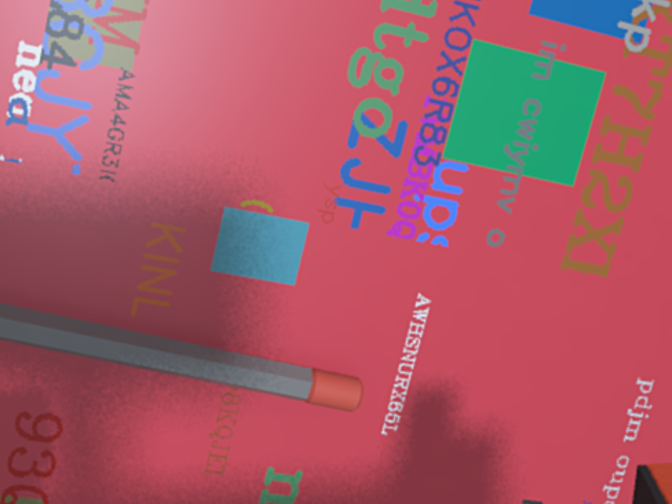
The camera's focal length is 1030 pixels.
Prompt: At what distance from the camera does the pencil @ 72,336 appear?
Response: 22.9 cm

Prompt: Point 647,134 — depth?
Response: 25.8 cm

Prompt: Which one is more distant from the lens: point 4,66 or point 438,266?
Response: Point 438,266

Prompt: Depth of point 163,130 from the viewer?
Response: 23.0 cm

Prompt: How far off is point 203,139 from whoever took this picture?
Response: 23.3 cm

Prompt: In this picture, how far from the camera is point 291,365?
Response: 24.7 cm

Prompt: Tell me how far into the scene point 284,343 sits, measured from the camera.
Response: 25.0 cm

